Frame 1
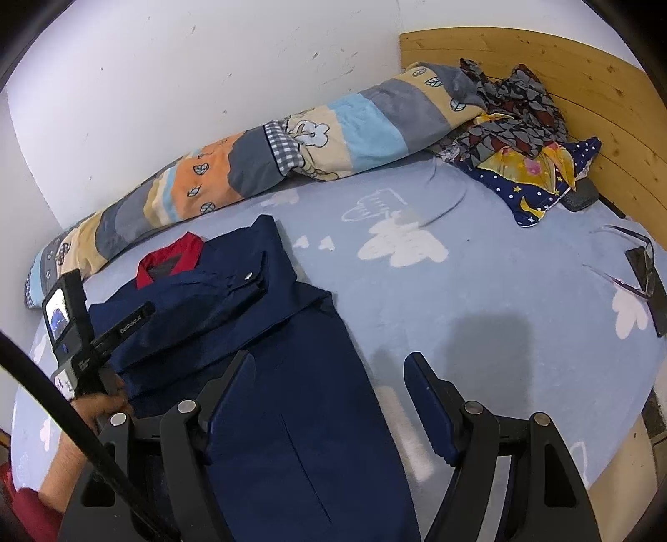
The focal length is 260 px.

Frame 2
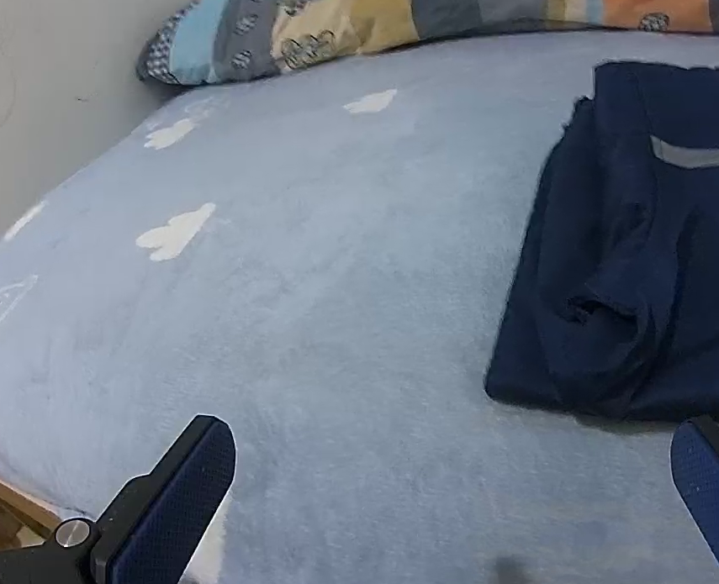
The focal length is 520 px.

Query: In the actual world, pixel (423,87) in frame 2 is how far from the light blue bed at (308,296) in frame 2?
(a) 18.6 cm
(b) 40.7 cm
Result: (b) 40.7 cm
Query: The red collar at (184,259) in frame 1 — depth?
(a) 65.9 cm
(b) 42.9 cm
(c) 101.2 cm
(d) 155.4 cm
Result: (b) 42.9 cm
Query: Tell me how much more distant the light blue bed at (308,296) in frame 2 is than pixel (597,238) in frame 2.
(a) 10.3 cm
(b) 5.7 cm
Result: (b) 5.7 cm
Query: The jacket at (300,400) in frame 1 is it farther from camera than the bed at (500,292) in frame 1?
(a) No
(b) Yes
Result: (a) No
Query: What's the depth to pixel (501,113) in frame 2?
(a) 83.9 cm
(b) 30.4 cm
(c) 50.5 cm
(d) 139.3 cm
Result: (c) 50.5 cm
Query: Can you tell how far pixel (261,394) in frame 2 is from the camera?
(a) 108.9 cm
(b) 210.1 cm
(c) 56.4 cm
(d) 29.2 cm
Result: (d) 29.2 cm
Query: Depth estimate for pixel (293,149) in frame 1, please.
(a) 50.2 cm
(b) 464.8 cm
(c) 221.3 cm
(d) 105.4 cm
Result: (a) 50.2 cm
